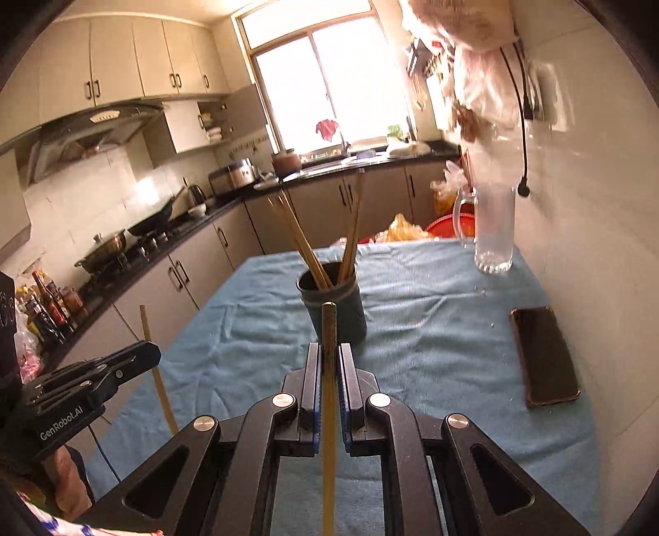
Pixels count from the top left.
Prompt: Could you work out the distance between the surface at (304, 175) and the surface at (132, 418)? Give it in cm. Tell me briefly.
Response: A string stretched from the surface at (304, 175) to the surface at (132, 418) would measure 156.4 centimeters.

Prompt: Looking at this photo, what's the depth of the surface at (354, 204)? Give it in cm. Tell me briefly.
Response: The surface at (354, 204) has a depth from the camera of 31.2 centimeters.

Prompt: What's the camera's distance to the surface at (367, 95)? Give it in cm. Tell me briefly.
Response: Along the camera's viewing axis, the surface at (367, 95) is 154.8 centimeters out.

Prompt: What's the camera's distance to the surface at (347, 389)? Give it in cm. Tell me briefly.
Response: The z-distance from the camera to the surface at (347, 389) is 8.7 centimeters.

